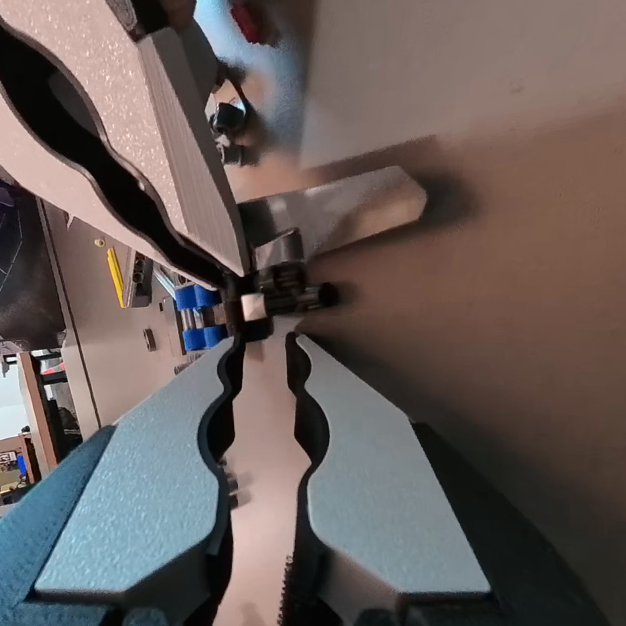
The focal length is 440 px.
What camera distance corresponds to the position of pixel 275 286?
0.138m

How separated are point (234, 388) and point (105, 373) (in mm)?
338

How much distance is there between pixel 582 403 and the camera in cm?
8.6

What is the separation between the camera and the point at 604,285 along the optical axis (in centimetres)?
8.3

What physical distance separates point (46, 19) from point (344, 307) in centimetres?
9.7

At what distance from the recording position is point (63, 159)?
11.9 centimetres

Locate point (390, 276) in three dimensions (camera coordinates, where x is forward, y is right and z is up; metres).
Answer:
(0.120, 0.019, 0.008)

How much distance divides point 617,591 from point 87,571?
9.5cm

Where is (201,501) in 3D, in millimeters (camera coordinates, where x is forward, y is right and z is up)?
(71, -19, -33)

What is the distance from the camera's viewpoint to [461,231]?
10.3 cm

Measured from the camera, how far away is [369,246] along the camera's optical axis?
0.408ft

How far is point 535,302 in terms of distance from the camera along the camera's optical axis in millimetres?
92

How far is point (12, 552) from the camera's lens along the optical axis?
58 mm

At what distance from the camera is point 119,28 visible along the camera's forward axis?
0.099 m

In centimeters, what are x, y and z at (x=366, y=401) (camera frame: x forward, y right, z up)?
(10.1, 1.2, -2.1)
